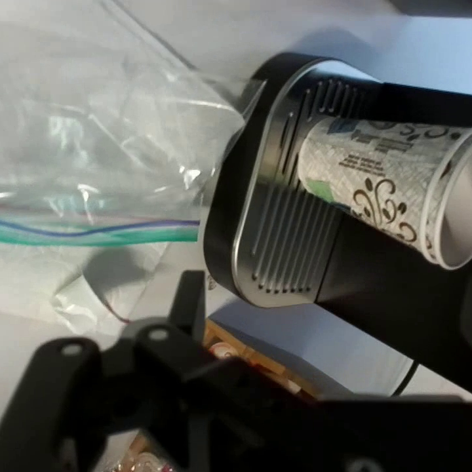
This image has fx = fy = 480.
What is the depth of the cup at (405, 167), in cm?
30.7
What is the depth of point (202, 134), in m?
0.33
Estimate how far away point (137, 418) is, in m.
0.12
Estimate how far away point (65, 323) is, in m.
0.32
